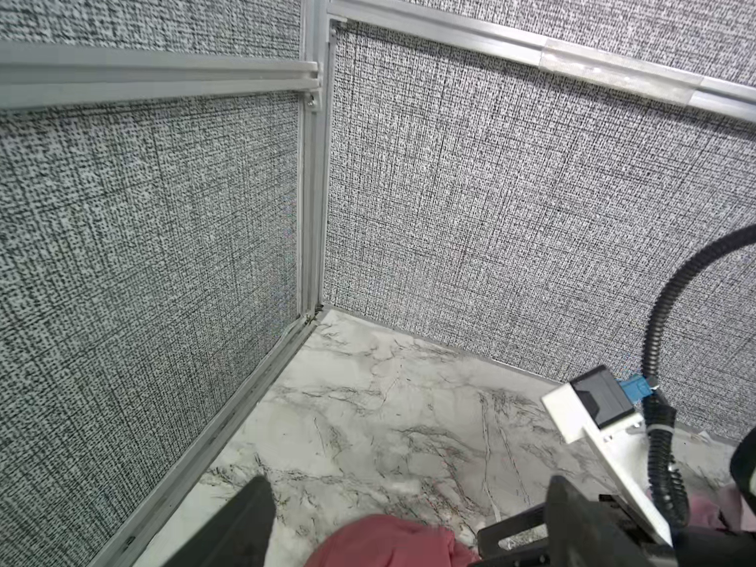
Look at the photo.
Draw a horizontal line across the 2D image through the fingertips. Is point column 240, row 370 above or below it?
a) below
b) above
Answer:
b) above
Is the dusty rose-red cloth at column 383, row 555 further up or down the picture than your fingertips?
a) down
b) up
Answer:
a) down
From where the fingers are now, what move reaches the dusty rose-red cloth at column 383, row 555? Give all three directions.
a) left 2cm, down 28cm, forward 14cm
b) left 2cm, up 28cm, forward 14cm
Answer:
a) left 2cm, down 28cm, forward 14cm
